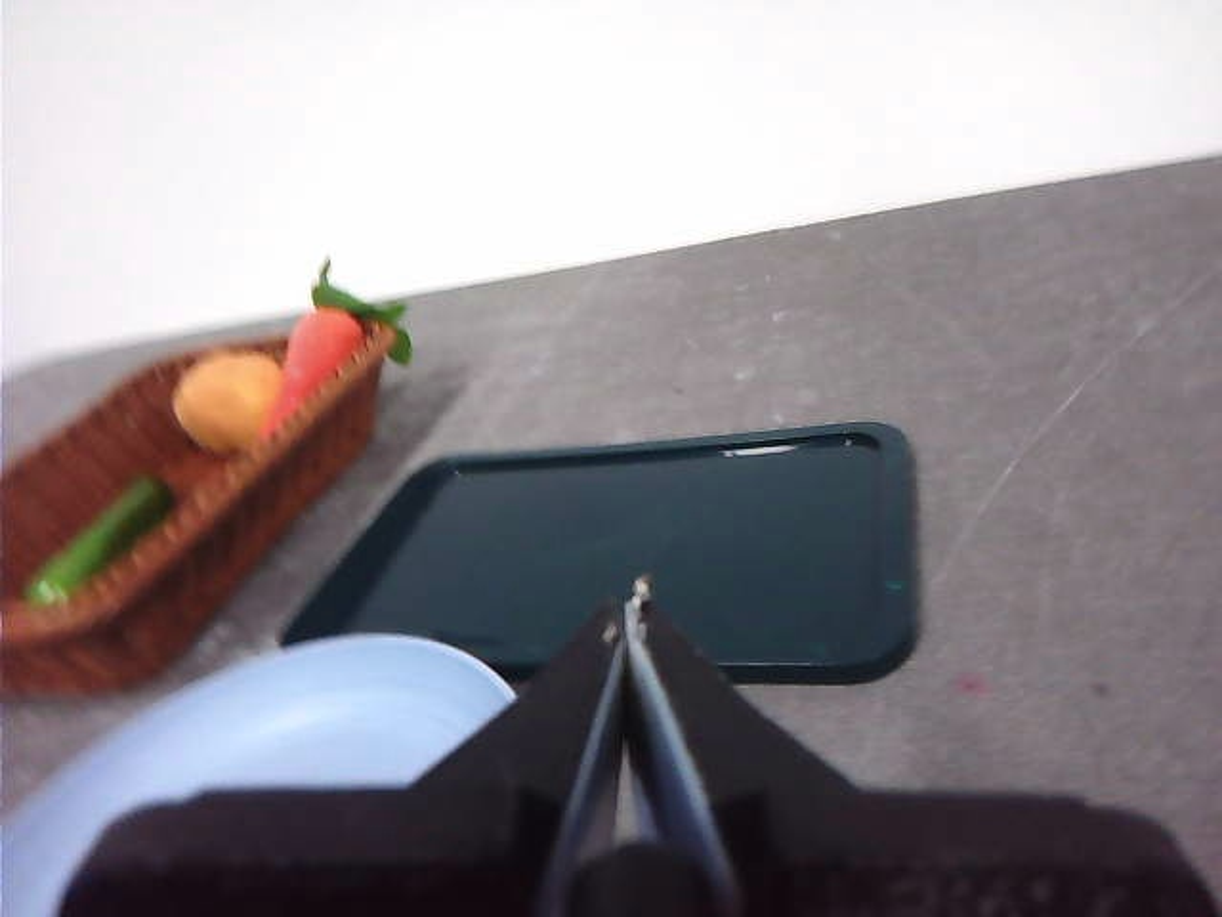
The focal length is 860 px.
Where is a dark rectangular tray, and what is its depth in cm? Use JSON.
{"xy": [669, 545], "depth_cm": 37.6}
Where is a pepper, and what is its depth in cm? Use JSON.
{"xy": [102, 545], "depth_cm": 42.9}
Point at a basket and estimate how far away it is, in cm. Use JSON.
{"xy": [212, 526], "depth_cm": 39.2}
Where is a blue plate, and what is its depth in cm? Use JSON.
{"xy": [174, 755], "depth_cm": 32.6}
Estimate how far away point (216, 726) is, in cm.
33.3
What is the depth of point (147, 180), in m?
0.789
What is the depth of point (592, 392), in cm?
53.2
